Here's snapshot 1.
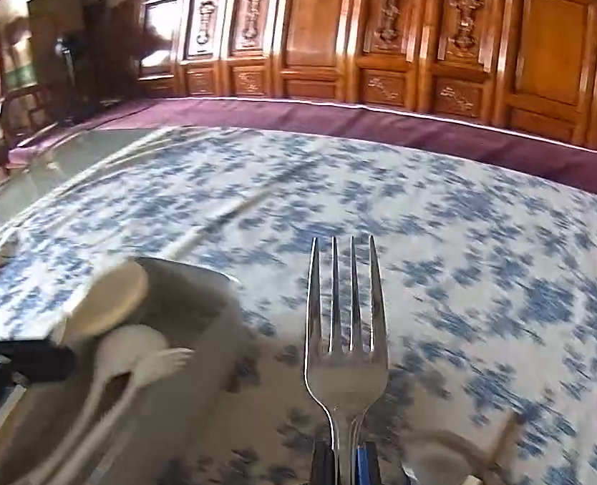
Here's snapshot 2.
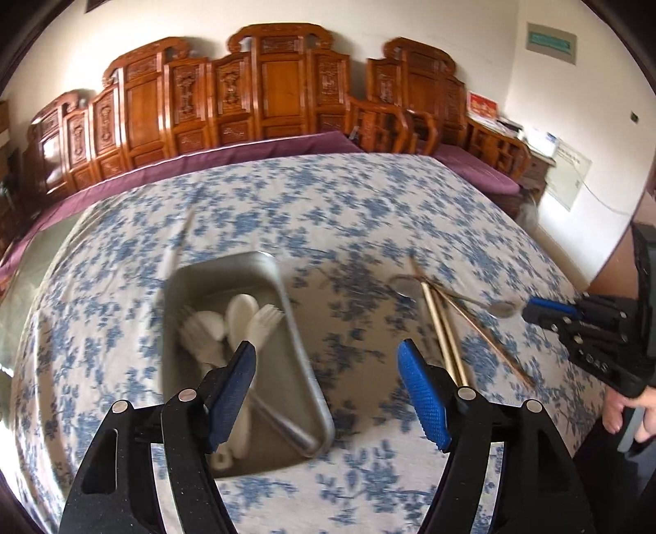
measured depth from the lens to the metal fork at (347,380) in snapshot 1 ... 5.3 inches
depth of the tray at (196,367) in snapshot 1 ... 9.9 inches
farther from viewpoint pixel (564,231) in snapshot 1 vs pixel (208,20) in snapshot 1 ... pixel (208,20) in snapshot 1
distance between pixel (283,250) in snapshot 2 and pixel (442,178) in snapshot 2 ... 19.6 inches
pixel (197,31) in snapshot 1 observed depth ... 60.3 inches
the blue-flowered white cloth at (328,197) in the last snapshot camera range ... 17.9 inches
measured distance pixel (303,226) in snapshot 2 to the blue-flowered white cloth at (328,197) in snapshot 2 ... 4.2 inches
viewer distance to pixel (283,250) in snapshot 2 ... 13.6 inches
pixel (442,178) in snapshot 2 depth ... 23.1 inches
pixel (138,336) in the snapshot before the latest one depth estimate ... 12.2 inches
